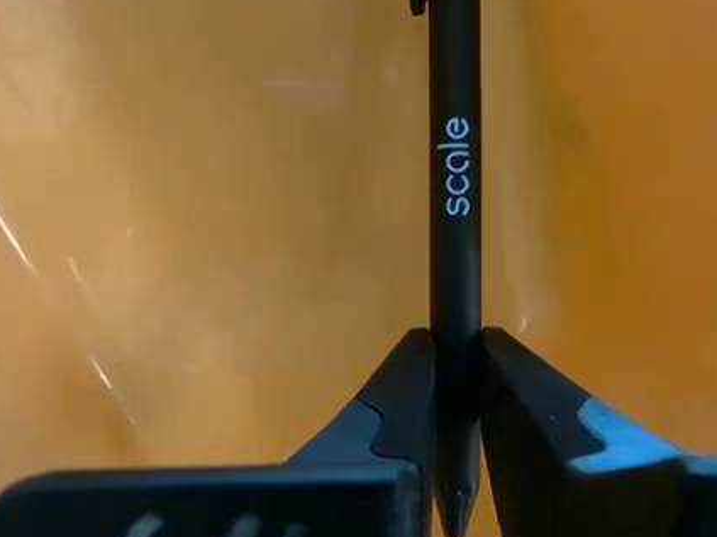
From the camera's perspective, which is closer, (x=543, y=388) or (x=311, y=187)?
(x=543, y=388)

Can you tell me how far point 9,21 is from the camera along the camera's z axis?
0.105 m

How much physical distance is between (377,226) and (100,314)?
0.067 m

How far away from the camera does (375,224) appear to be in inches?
5.58

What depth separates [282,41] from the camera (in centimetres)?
12.0

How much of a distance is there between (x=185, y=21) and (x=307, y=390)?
9.4 cm

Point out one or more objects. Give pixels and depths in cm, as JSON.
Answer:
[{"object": "black pen", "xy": [448, 155], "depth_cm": 9.6}]

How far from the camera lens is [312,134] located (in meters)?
0.129

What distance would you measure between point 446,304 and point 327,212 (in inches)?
1.94

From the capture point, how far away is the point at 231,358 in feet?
0.467

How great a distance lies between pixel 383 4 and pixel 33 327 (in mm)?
105

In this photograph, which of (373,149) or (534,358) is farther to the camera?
(373,149)

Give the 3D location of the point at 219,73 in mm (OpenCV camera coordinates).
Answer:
(-29, -42, 119)

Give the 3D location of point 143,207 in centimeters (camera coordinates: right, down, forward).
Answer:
(-4.6, -1.3, 12.4)

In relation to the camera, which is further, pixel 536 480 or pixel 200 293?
pixel 200 293

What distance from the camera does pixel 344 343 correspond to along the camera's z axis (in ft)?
0.497

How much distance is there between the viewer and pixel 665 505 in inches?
1.49

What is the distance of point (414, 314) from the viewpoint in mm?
154
